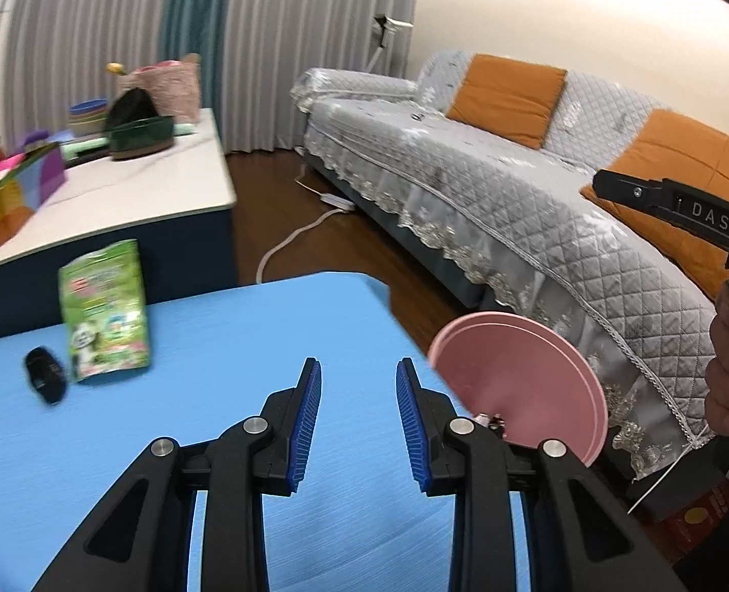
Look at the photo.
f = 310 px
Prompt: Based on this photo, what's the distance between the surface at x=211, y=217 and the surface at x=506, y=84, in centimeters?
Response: It's about 133.3 cm.

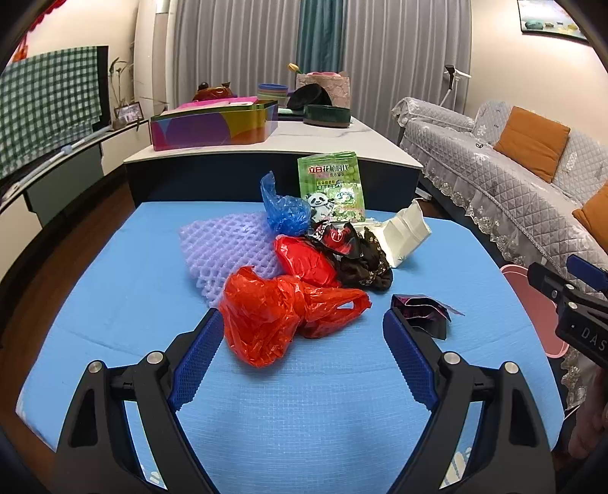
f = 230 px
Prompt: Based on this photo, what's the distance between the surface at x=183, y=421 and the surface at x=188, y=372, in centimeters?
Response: It's about 13.2 cm.

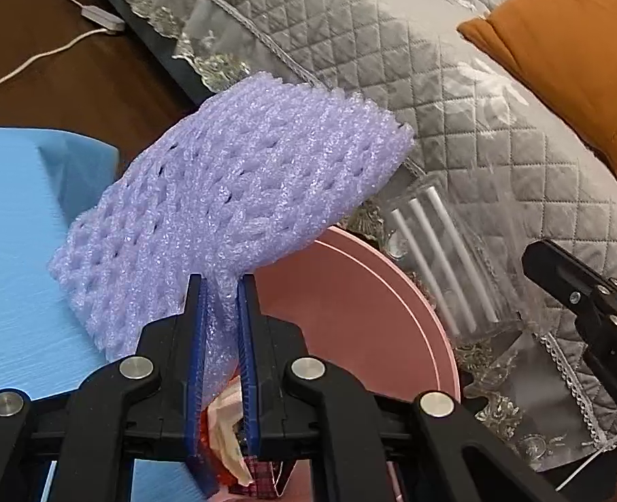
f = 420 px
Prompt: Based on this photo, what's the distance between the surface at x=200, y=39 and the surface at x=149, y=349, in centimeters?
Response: It's about 70.9 cm.

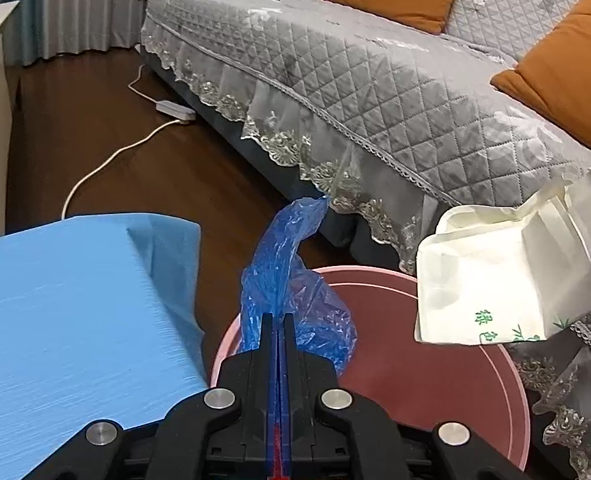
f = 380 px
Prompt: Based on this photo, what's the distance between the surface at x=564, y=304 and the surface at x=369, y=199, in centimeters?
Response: It's about 43.9 cm.

